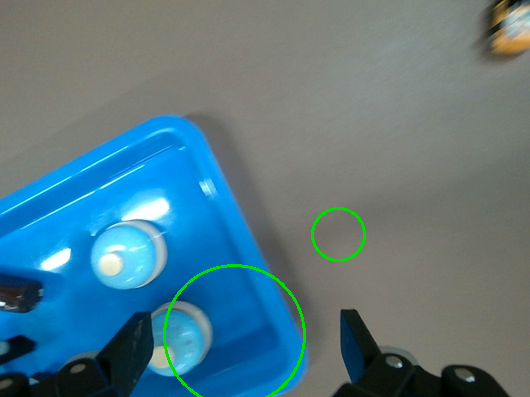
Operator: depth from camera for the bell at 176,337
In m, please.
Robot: 0.277
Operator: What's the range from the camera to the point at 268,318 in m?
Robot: 0.304
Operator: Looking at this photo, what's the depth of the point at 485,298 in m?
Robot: 0.284
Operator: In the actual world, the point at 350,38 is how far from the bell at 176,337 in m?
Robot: 0.302
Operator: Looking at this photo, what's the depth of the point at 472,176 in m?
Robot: 0.276
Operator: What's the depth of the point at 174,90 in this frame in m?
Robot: 0.297
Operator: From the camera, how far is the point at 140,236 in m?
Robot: 0.285
